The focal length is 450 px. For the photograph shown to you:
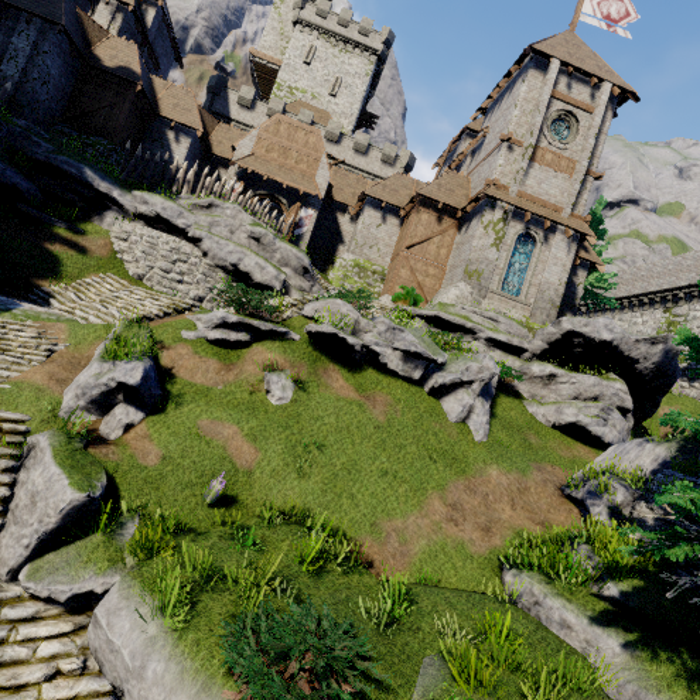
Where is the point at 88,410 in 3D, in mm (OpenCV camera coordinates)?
(-6497, 1501, 11086)

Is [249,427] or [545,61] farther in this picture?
[545,61]

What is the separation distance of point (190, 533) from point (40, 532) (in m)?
2.70

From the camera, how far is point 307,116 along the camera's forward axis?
4426 cm

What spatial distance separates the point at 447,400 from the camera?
16.8 metres

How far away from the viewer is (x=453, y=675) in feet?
23.1

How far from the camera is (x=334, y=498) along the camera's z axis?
11919mm

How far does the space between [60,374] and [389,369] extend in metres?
10.3

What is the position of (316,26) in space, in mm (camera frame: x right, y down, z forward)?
(-3857, -36370, 50171)

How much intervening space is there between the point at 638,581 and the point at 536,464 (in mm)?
6617

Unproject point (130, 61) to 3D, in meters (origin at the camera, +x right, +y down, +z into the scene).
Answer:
(-12.90, -16.97, 26.04)

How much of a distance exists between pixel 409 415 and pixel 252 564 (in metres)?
7.98

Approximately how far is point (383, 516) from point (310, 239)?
24.8m

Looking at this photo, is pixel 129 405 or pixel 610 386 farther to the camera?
pixel 610 386

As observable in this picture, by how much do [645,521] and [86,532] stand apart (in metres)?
13.2

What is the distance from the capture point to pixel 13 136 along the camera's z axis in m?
18.1

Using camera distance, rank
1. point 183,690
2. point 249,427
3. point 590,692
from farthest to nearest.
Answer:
point 249,427 > point 590,692 > point 183,690

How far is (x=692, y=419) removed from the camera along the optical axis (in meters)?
6.79

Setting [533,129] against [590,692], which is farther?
[533,129]

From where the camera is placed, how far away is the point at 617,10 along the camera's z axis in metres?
30.2

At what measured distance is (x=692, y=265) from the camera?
31025 millimetres

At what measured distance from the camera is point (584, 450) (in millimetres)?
19295

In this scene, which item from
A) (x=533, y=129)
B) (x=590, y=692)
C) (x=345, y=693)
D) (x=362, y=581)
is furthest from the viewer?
(x=533, y=129)
